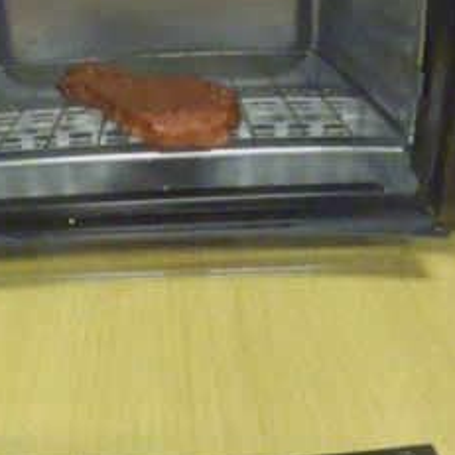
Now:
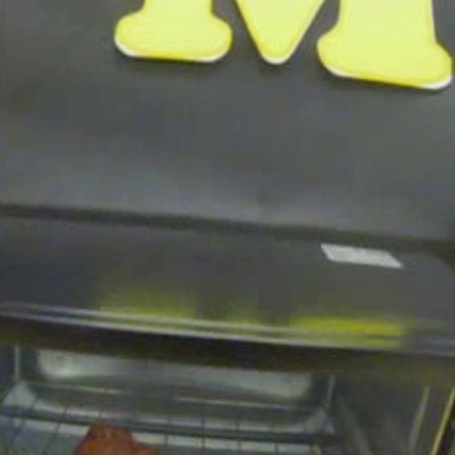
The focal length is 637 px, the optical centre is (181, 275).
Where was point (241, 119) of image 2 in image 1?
out of view
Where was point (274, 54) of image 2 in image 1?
out of view
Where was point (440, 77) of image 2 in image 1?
out of view
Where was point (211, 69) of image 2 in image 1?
out of view
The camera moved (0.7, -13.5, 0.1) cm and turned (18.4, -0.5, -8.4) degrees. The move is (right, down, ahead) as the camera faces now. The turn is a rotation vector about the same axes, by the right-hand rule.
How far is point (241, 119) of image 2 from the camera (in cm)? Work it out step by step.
In image 1: out of view, so can't triangulate
Depth by eye ≈ 61.4 cm
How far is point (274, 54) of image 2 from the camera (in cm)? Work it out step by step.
In image 1: out of view, so can't triangulate
Depth by eye ≈ 60.0 cm
